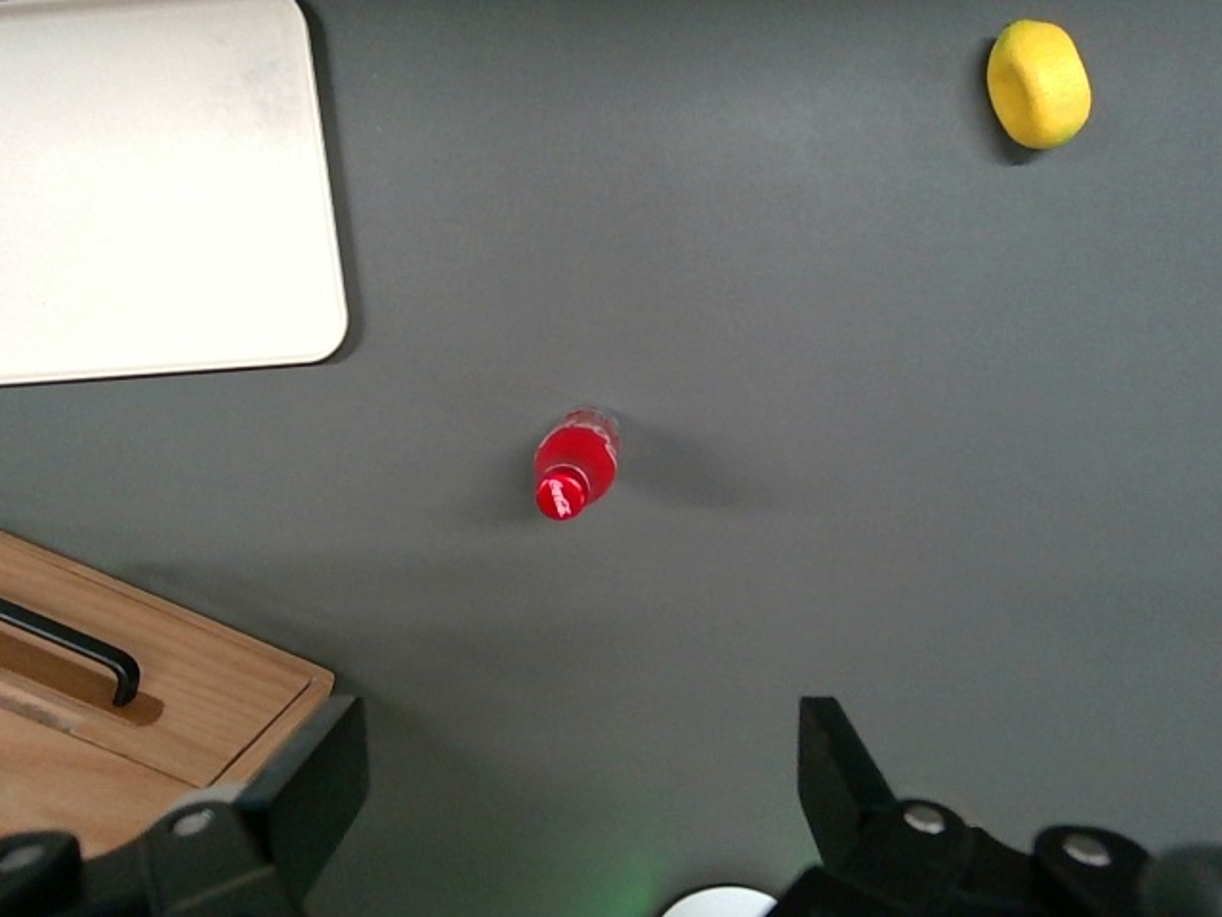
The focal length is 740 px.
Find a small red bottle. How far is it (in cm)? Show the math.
Pixel: (579, 453)
Edge pixels: (535, 464), (615, 464)
Apparent size = 615 − 535 = 80 px
Physical size ≈ 5.4 cm
Depth = focal length × physical size ÷ apparent size = 740 × 5.4 ÷ 80 = 50.0 cm
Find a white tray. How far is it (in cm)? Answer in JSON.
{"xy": [167, 224], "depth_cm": 56.3}
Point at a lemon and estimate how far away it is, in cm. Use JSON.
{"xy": [1037, 75], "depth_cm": 48.1}
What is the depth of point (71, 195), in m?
0.561
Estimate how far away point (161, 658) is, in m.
0.562
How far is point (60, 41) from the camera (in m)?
0.539
